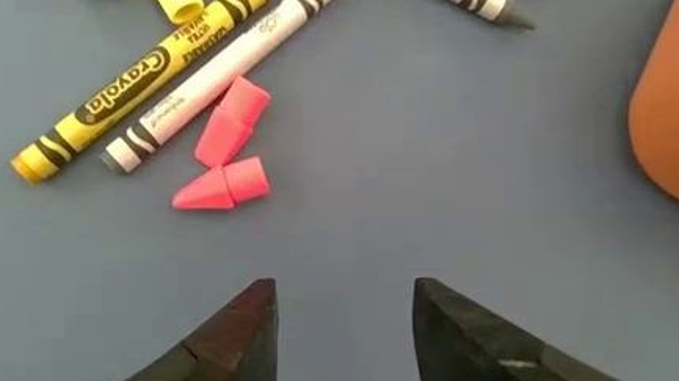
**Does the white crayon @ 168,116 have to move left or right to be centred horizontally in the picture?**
right

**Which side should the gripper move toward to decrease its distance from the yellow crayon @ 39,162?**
left

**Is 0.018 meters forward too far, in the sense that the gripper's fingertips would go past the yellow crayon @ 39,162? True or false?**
false

